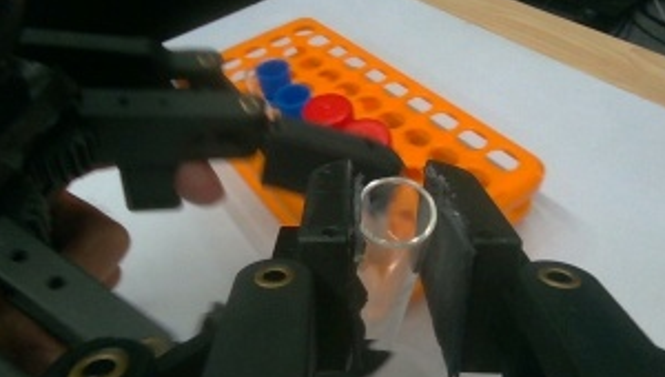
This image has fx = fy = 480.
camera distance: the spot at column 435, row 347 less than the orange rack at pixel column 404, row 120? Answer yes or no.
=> yes
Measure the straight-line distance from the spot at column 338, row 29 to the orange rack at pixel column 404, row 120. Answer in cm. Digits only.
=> 21.8
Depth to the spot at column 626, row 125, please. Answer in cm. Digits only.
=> 33.3
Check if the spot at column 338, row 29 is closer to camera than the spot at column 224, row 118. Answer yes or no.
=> no
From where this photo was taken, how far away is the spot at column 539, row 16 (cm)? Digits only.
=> 48.8
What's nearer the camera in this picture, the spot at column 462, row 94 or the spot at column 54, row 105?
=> spot at column 54, row 105
